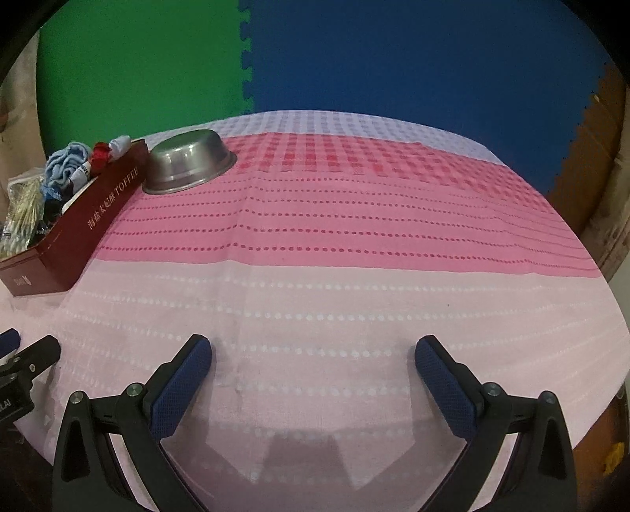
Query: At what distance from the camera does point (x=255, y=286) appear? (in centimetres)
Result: 15.1 centimetres
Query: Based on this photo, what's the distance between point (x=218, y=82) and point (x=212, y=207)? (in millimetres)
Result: 426 millimetres
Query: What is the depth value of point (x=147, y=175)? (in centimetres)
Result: 24.2 centimetres
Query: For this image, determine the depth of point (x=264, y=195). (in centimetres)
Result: 22.6 centimetres
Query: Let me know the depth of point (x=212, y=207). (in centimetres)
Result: 21.2 centimetres
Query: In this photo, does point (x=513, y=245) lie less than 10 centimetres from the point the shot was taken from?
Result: no
